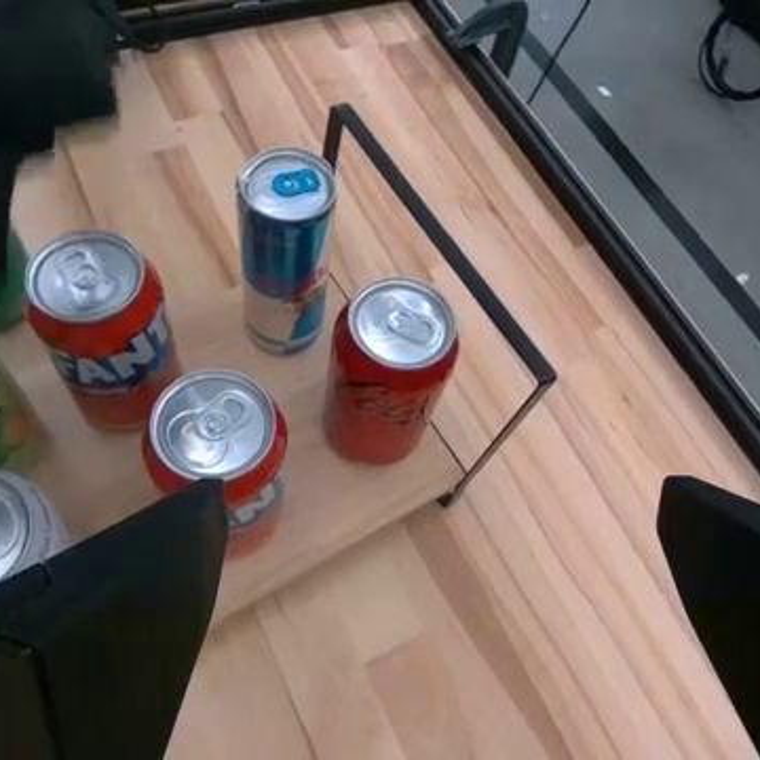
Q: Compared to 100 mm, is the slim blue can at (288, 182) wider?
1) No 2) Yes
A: 1
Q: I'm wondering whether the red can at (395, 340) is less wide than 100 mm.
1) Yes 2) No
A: 1
